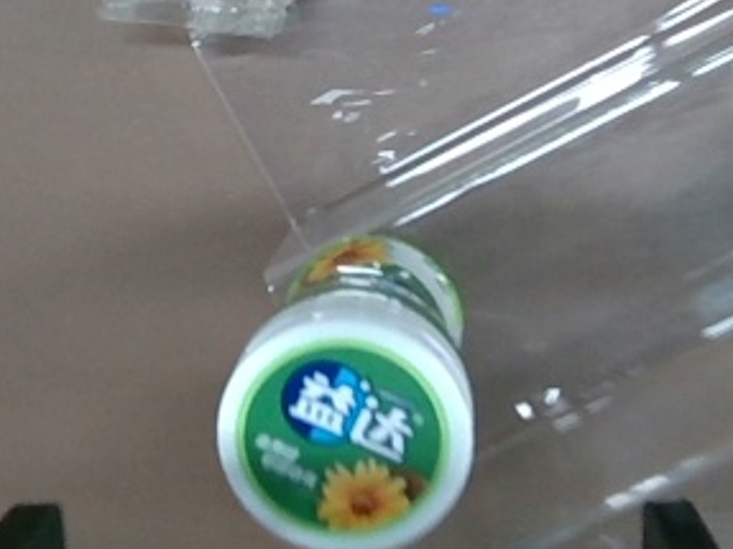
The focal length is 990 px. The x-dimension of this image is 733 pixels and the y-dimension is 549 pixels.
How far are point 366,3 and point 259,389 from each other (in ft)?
0.630

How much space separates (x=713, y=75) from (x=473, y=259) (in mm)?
113

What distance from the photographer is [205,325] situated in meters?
0.396

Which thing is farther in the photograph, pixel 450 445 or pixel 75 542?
pixel 75 542

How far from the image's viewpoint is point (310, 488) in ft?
0.715

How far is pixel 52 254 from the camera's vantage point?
1.299 ft

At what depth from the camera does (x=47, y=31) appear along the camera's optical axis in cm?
37.4

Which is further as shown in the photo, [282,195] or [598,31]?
[282,195]

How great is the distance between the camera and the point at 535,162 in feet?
1.197

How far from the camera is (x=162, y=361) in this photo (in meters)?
0.402

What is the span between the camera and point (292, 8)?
361 mm

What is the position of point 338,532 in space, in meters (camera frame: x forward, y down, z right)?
(0.221, 0.056, -0.006)

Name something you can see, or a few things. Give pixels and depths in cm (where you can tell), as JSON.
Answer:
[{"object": "green gum", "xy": [346, 450], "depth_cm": 21.4}, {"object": "clear rack", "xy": [724, 328]}]

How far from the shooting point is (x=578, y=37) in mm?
352

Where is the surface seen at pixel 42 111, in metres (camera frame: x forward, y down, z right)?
(0.382, -0.064, -0.125)

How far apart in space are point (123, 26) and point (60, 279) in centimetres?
10.3

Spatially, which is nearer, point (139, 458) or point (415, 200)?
point (415, 200)

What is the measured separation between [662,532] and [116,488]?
1.067 ft
